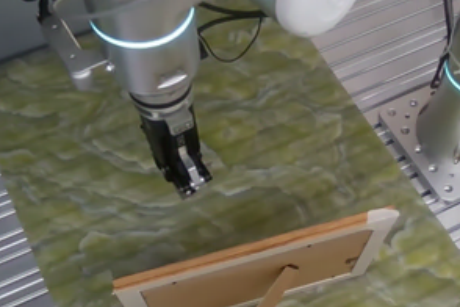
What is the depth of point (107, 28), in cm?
66.7
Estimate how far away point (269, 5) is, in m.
0.636
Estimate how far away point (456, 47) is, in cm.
105.4
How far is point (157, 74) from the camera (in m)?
0.716
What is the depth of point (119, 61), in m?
0.704
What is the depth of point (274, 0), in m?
0.626
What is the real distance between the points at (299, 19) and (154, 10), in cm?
13.3
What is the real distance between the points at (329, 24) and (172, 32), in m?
0.149
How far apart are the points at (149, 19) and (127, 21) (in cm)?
1.9
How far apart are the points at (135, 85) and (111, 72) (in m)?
0.030
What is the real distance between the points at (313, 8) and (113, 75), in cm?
23.5
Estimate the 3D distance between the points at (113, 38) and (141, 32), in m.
0.032
